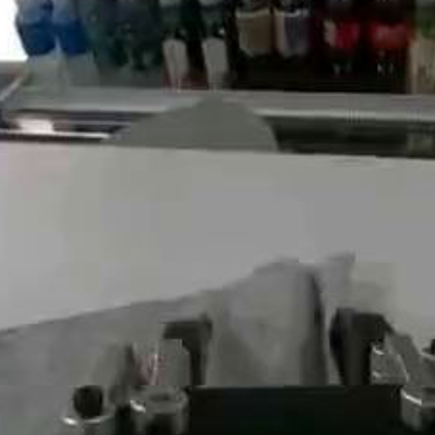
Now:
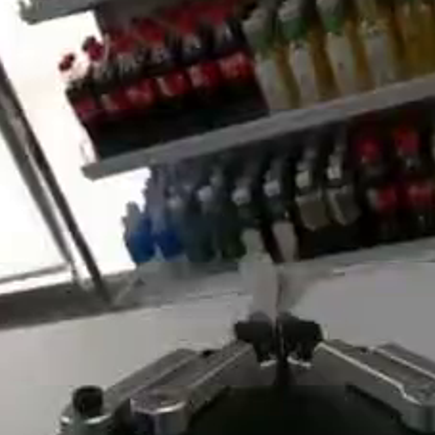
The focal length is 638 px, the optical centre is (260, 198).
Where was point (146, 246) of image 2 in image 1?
[44, 36]
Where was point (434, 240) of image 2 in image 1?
[391, 99]
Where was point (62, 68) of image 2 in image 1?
out of view
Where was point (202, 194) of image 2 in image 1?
out of view
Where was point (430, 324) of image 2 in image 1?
out of view
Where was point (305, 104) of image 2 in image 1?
out of view
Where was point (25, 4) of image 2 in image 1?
out of view
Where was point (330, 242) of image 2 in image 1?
[268, 75]
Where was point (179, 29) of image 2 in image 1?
out of view
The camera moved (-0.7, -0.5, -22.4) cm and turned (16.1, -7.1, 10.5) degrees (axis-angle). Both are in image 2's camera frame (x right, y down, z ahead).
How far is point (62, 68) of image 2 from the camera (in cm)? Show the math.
In image 1: out of view, so can't triangulate
Depth ~ 143.5 cm
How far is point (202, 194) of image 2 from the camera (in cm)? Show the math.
In image 1: out of view, so can't triangulate
Depth ~ 140.5 cm
